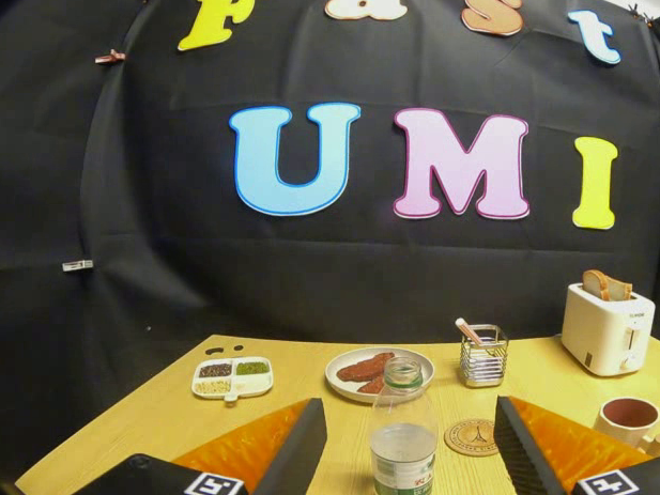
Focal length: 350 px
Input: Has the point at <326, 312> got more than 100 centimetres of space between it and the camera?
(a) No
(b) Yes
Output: a
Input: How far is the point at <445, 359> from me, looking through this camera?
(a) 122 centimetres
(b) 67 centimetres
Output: b
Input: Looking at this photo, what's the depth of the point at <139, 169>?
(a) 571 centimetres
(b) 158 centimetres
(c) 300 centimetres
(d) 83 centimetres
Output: d
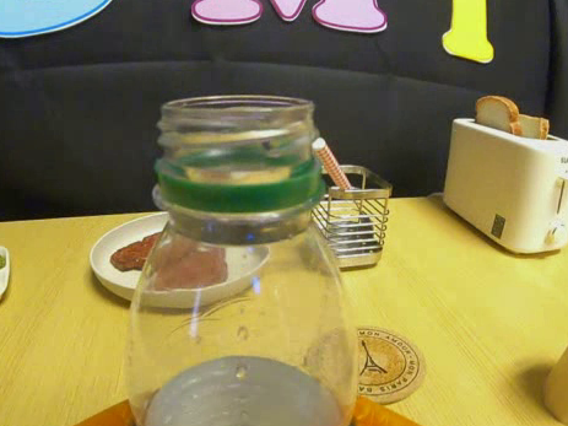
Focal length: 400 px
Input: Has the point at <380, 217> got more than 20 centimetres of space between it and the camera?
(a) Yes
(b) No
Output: a
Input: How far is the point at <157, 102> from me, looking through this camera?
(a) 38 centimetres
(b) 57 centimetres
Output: b
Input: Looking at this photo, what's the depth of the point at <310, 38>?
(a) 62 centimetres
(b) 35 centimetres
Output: a
